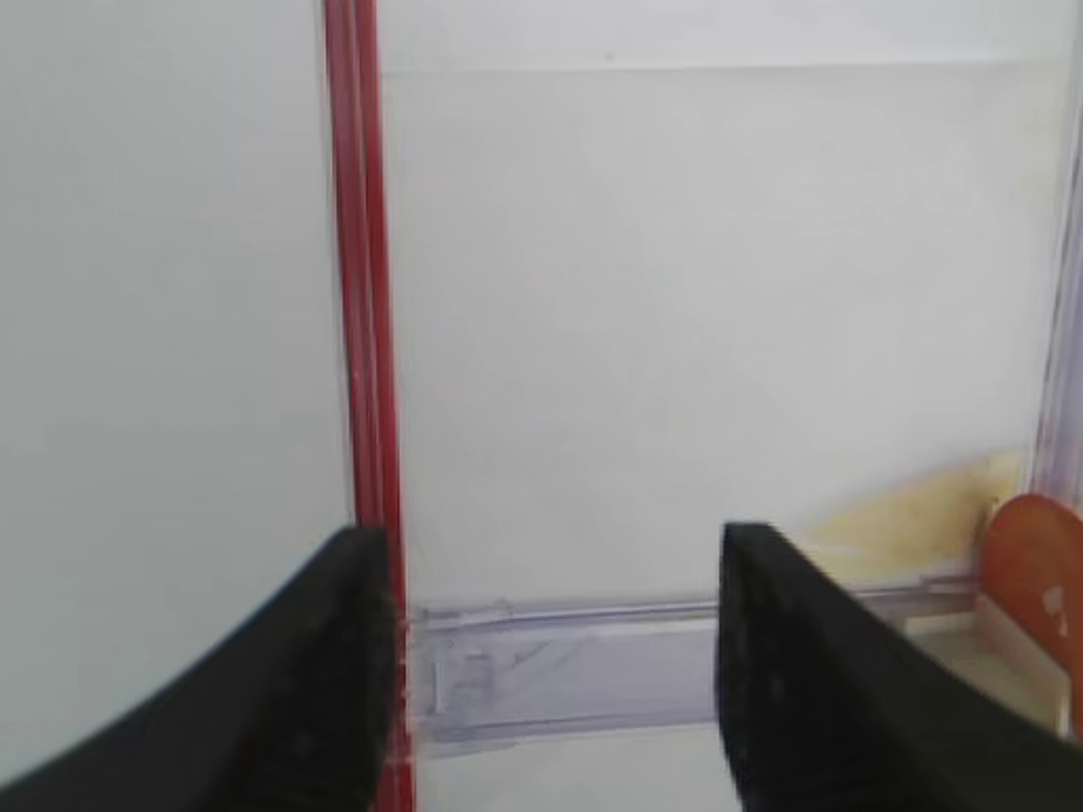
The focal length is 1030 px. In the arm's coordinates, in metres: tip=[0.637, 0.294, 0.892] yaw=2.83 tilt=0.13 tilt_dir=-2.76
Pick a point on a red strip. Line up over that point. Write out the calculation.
Red strip: at (354, 93)
Going straight down, the gripper lands at: (498, 337)
Gap right in the image ~ -0.029 m
Gap up in the image ~ 0.053 m
Image right, in the arm's axes = (cos(yaw), sin(yaw)) = (cos(2.83), sin(2.83)) = (-0.952, 0.307)
Image up, in the arm's axes = (-sin(yaw), cos(yaw)) = (-0.307, -0.952)
Move = gap right * image right + gap up * image up = -0.029 * (-0.952, 0.307) + 0.053 * (-0.307, -0.952) = (0.011, -0.059) m
Target = tip + move = (0.637, 0.294) + (0.011, -0.059) = (0.648, 0.235) m
Length of the move = sqrt(0.011**2 + (-0.059)**2) = 0.060 m
Lined up before the move (within 0.02 m)? 0.060 >= 0.02, so no
